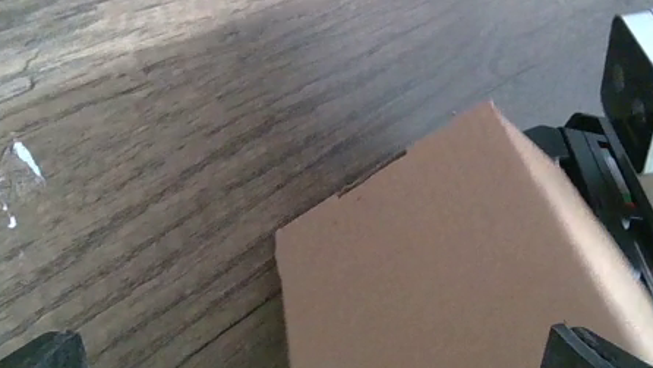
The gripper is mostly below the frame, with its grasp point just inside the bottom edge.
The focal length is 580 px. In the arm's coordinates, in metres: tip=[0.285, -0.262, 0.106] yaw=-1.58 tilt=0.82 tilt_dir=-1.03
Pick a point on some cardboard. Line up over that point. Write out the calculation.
Cardboard: at (431, 277)
Where the gripper would land: (86, 265)
Gap right in the image ≈ 0.063 m
Gap up in the image ≈ -0.001 m
Image right, in the arm's axes = (cos(yaw), sin(yaw)) = (cos(-1.58), sin(-1.58)) = (-0.009, -1.000)
Image up, in the arm's axes = (-sin(yaw), cos(yaw)) = (1.000, -0.009)
Move = gap right * image right + gap up * image up = 0.063 * (-0.009, -1.000) + (-0.001) * (1.000, -0.009) = (-0.002, -0.063) m
New position = tip + move = (0.285, -0.262) + (-0.002, -0.063) = (0.283, -0.325) m
Distance to move = sqrt((-0.002)^2 + (-0.063)^2) = 0.063 m
Lined up already (within 0.02 m)? 0.063 >= 0.02, so no
